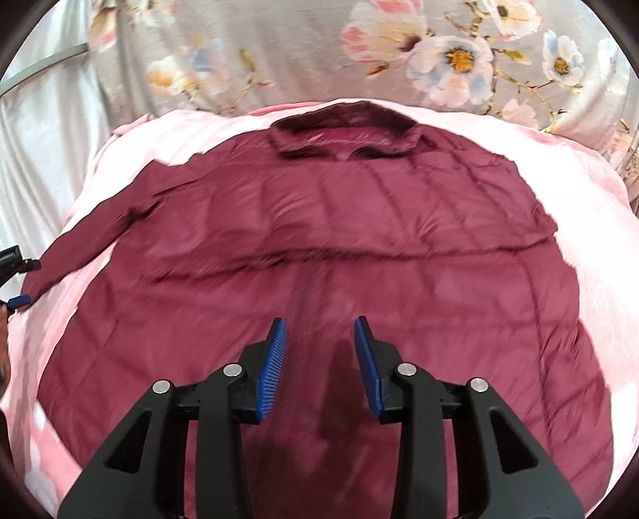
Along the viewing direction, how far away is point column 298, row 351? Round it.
14 centimeters
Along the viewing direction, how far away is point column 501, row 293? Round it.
14 centimeters
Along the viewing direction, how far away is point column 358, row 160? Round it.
30 centimeters
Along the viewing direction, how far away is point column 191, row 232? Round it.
24 centimeters
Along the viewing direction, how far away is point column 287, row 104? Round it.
52 centimeters
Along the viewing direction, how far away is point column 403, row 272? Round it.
17 centimeters
